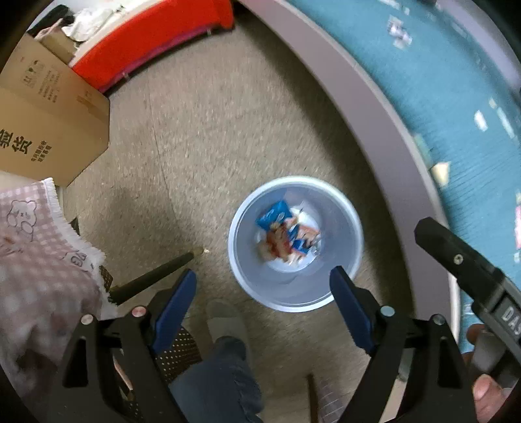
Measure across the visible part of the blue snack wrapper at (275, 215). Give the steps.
Real size ~ 8.9 cm
Edge pixels: (259, 226), (288, 207)
Size in pixels = sqrt((288 - 259)**2 + (226 - 207)**2) = 35 px
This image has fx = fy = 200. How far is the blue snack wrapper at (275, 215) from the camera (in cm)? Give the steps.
Distance = focal length * real size / size in pixels = 200 * 8.9 / 35 = 50.9 cm
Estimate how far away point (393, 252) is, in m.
0.587
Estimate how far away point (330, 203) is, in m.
0.392
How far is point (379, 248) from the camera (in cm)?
59.2
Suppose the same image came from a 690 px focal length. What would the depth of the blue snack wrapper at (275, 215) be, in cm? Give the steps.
Distance = focal length * real size / size in pixels = 690 * 8.9 / 35 = 175.5 cm
